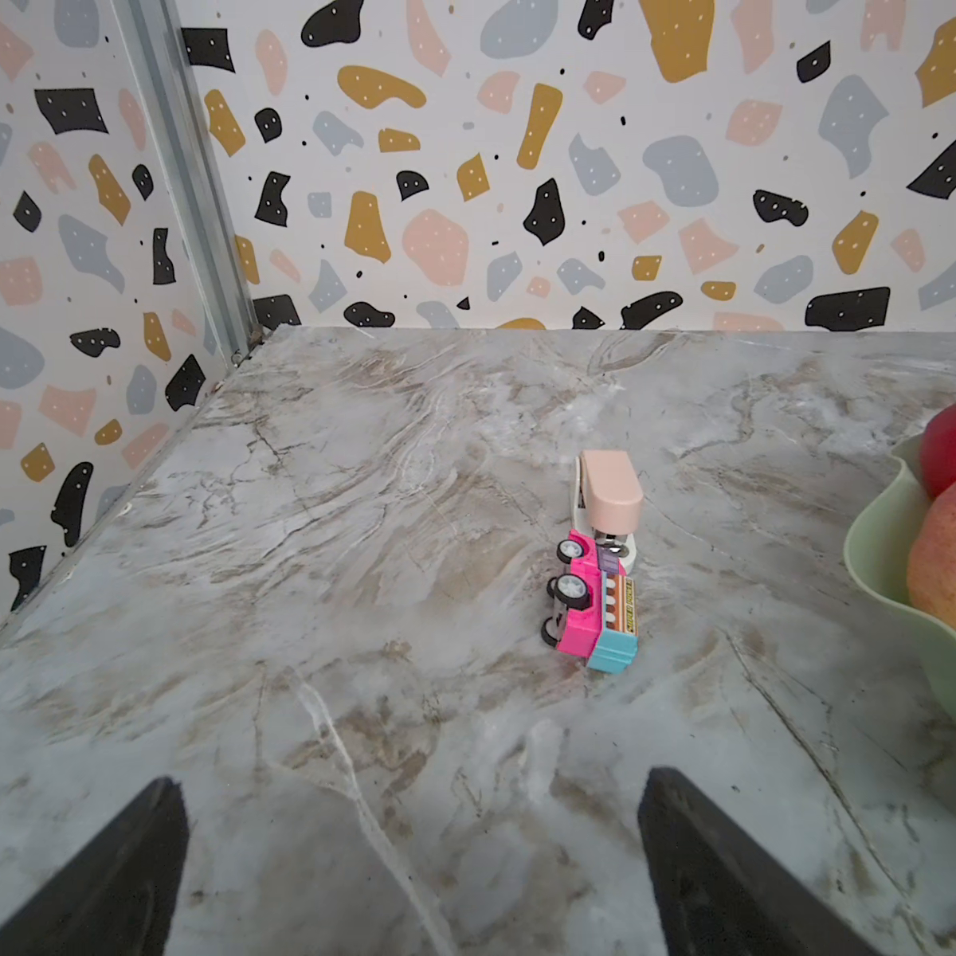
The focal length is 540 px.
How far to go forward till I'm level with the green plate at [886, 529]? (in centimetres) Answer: 9.6
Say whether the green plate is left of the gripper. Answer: no
